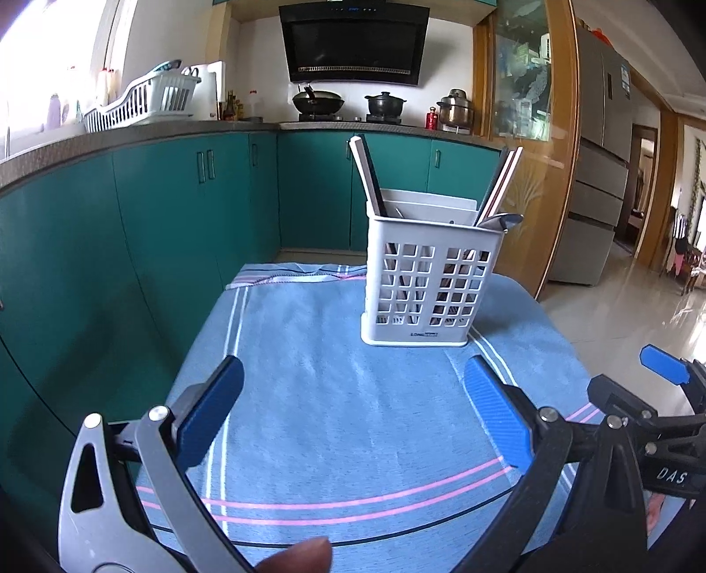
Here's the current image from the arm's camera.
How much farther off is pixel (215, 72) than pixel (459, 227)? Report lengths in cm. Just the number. 43.1
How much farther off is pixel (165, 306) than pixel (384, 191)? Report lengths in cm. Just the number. 29.1
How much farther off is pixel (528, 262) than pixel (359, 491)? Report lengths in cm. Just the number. 92.1
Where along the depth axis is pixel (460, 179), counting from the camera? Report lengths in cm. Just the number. 136.9
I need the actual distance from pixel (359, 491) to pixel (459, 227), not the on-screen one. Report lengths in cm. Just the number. 24.3
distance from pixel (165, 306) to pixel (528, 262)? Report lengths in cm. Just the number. 141.4
